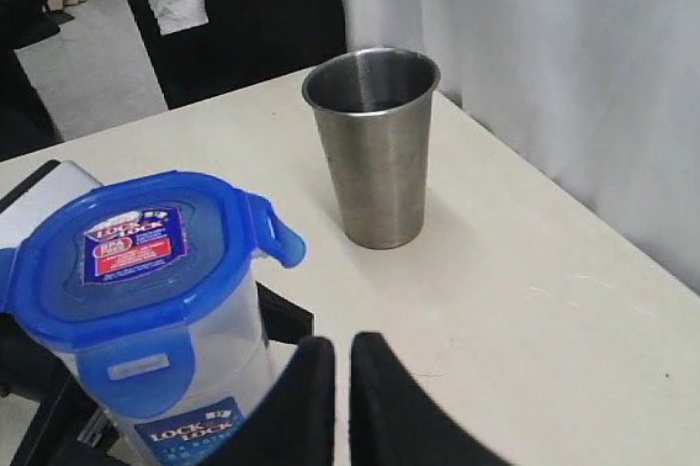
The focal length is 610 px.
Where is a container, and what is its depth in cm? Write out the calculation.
Position in the image: (133, 285)
Endpoints: (79, 379), (218, 180)
Size in pixels = √((218 − 79)² + (379 − 180)²) = 243 px
Real size ≈ 7.8 cm
Depth = focal length × real size ÷ size in pixels = 610 × 7.8 ÷ 243 = 19.6 cm
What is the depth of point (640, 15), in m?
0.346
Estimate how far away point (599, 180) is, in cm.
42.9
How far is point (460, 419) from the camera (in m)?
0.335
